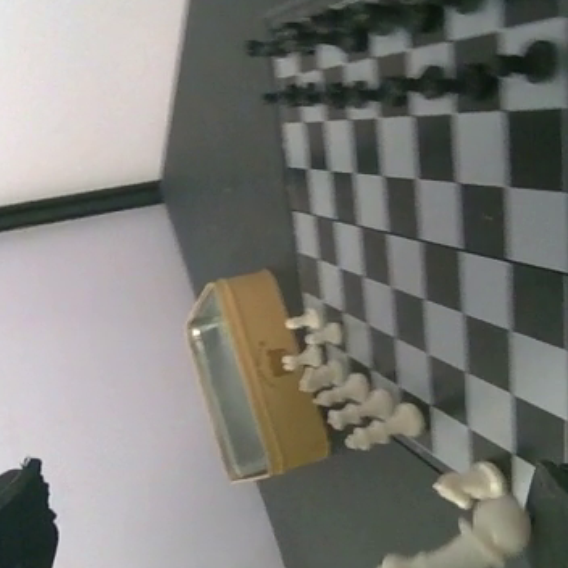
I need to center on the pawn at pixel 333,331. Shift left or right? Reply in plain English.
Relative to the end effector, the pawn at pixel 333,331 falls on the right.
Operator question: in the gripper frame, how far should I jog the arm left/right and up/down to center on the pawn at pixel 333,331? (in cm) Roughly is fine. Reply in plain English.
To center the pawn at pixel 333,331 on the tool axis, the gripper moves 3 cm right and 16 cm down.
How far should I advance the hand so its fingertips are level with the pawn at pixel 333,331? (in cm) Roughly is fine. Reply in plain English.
Measured along the approach axis, the fingertips are short of the pawn at pixel 333,331 by 31 cm.
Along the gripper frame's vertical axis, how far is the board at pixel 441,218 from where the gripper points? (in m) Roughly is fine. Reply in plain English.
In the end effector's frame, the vertical correction needed to align with the board at pixel 441,218 is 0.04 m down.
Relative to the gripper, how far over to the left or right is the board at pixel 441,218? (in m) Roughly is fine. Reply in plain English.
The TCP must translate sideways to align with the board at pixel 441,218, by 0.08 m right.
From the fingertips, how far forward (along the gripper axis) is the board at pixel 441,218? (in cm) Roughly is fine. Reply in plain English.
Along the gripper's pointing direction, the board at pixel 441,218 lies ahead of the fingertips by 22 cm.
